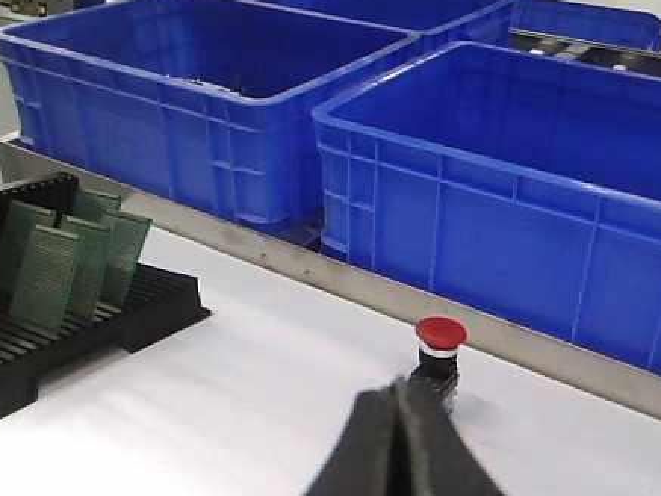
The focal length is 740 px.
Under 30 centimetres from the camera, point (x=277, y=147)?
No
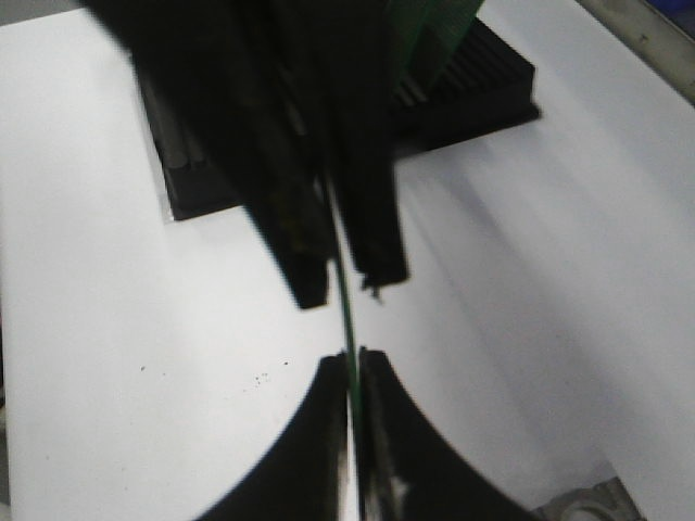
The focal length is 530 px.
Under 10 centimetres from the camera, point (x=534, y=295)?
No
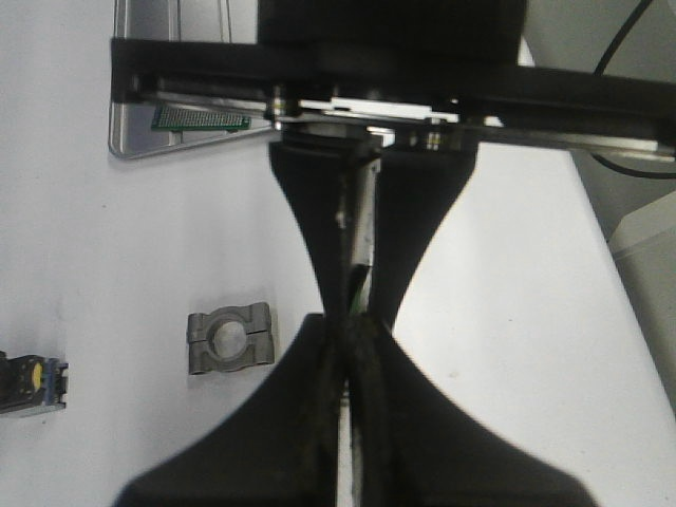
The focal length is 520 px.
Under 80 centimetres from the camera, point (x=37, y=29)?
Yes
